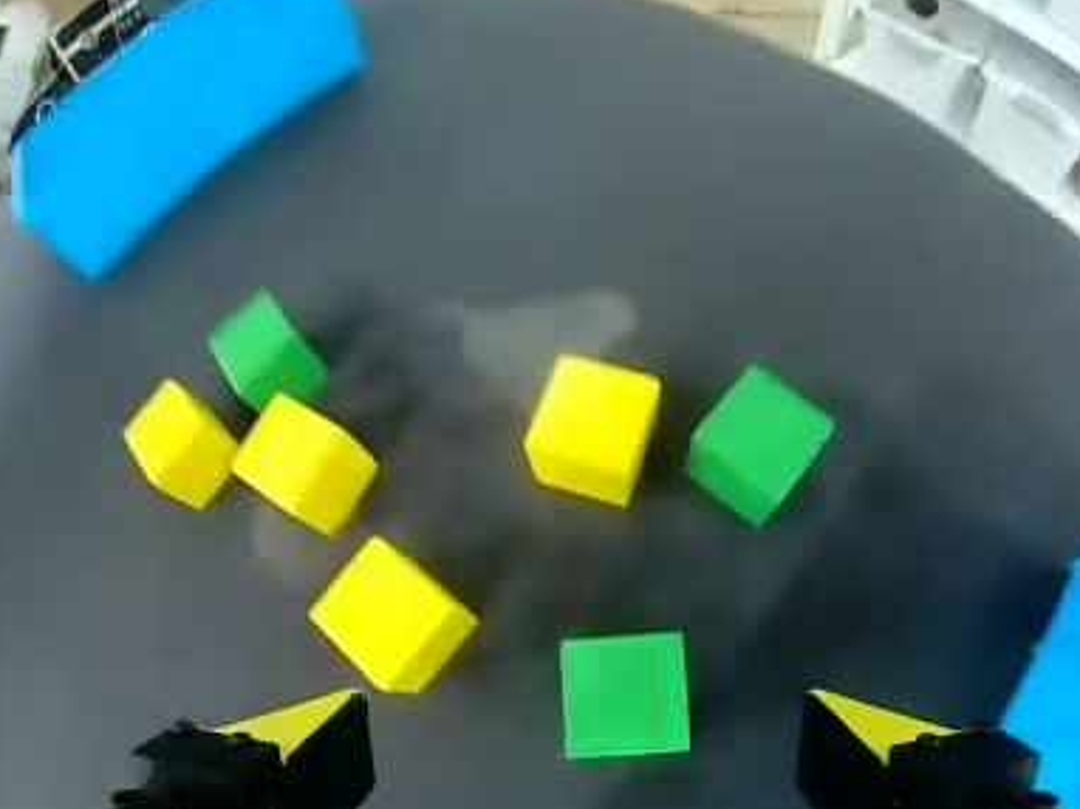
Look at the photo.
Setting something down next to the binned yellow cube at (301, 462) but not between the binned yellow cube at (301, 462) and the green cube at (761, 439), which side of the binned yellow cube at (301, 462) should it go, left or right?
left
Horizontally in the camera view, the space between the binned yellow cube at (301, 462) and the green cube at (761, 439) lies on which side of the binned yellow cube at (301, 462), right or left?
right
